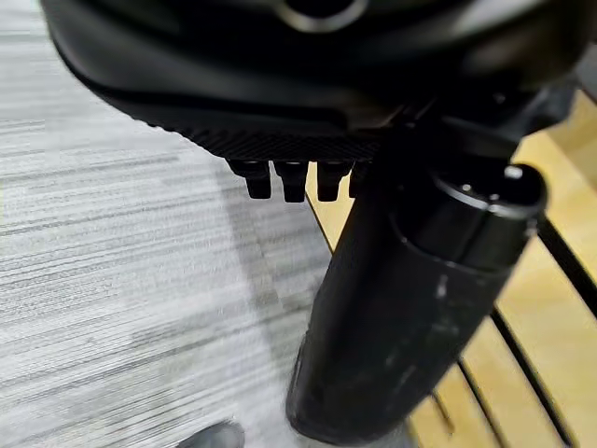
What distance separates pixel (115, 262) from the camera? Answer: 0.610 meters.
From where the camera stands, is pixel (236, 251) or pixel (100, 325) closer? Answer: Pixel (100, 325).
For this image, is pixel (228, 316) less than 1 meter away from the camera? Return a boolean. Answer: True
